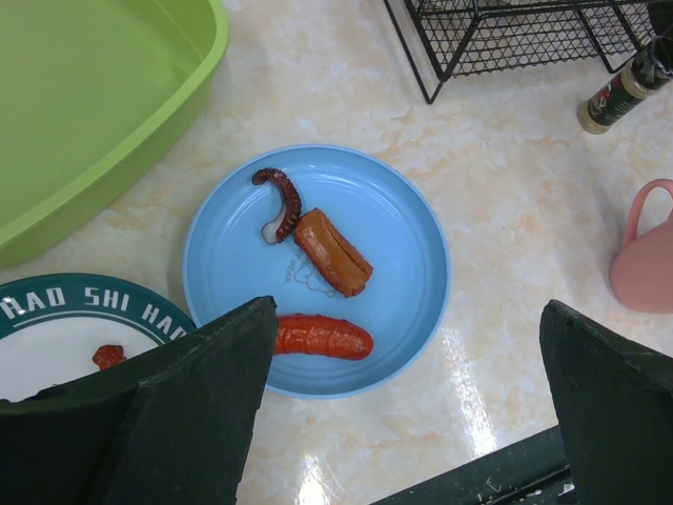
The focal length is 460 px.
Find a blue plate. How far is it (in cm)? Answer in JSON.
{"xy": [392, 242], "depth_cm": 38.6}
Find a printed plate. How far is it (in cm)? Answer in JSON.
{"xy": [45, 305], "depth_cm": 29.6}
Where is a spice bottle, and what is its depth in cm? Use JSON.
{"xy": [629, 84], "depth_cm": 42.5}
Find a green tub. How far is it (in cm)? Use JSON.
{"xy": [56, 116], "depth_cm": 34.7}
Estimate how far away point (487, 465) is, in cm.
36.1
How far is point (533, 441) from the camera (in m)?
0.38
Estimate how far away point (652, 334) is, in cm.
43.4
